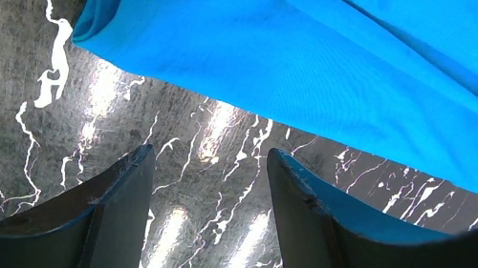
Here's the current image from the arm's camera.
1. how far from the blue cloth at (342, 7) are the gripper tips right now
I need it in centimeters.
about 14.5 cm
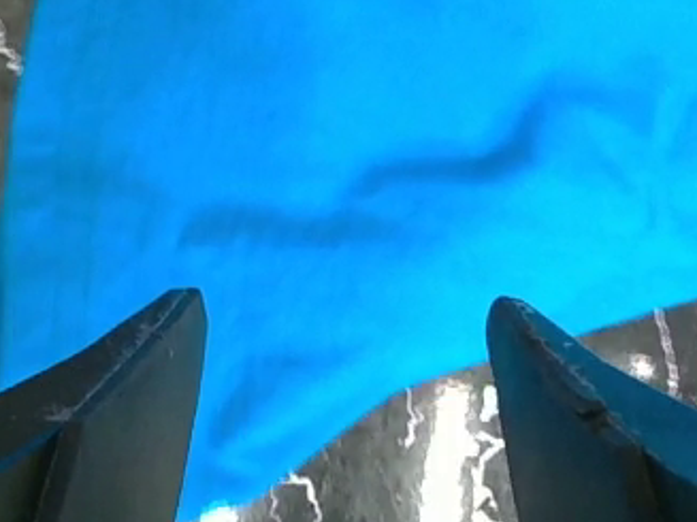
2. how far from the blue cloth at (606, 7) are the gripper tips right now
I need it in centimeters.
about 13.2 cm
